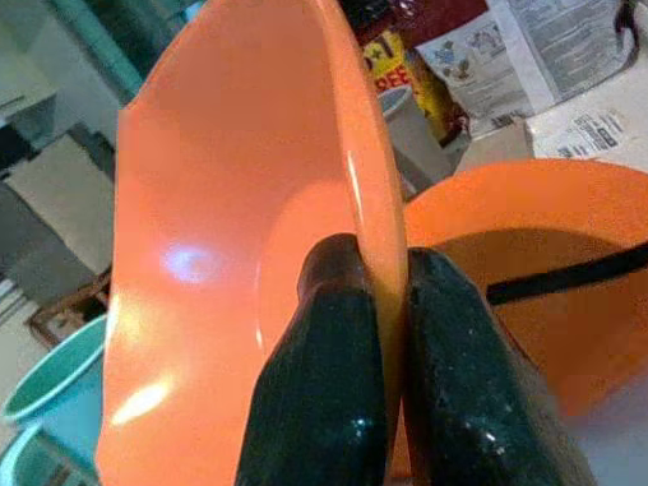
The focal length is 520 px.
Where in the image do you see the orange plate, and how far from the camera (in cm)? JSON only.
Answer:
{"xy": [549, 271], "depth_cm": 23.6}

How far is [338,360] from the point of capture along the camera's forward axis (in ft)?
0.20

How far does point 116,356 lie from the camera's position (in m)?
0.24

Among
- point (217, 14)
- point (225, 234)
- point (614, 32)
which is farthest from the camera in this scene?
point (614, 32)

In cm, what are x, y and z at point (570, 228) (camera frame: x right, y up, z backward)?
(12.1, 0.7, -24.9)

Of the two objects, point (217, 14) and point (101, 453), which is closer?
point (217, 14)

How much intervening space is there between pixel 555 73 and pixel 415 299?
0.39 metres

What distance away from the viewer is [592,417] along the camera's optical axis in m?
0.18

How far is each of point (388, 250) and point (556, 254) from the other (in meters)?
0.19

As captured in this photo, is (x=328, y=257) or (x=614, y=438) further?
(x=614, y=438)

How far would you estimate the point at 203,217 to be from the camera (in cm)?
23.0

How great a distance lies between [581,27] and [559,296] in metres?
0.26

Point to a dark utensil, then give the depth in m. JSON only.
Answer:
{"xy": [574, 273], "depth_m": 0.226}

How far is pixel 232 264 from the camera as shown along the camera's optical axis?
22.8 cm

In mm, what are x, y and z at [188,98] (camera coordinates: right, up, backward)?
(-53, 57, -203)

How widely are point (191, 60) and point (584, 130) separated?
286 mm

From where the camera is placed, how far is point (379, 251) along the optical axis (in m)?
0.08

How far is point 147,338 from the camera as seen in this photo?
0.24m

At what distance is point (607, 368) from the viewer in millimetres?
181
